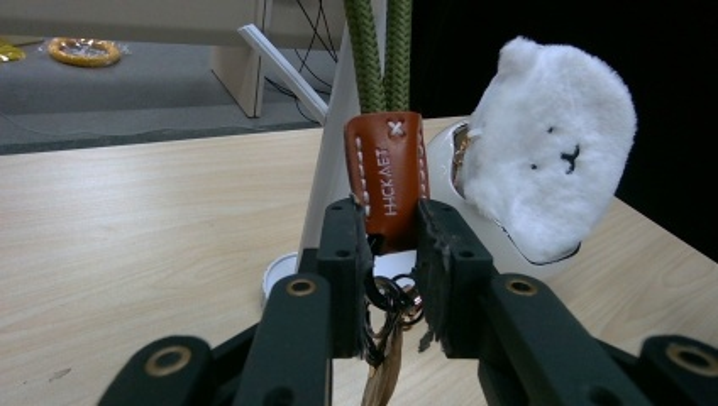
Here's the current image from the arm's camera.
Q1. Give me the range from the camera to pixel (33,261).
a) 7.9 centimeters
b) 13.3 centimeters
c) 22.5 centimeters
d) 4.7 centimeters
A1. c) 22.5 centimeters

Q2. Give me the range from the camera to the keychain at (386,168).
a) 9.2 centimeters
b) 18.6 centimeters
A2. a) 9.2 centimeters

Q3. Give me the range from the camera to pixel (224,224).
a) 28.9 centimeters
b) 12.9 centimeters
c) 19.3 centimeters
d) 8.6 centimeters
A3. a) 28.9 centimeters

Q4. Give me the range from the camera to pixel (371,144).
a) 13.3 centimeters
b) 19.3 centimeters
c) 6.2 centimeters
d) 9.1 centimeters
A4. d) 9.1 centimeters

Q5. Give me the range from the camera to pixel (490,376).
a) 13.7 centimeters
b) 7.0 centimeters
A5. b) 7.0 centimeters

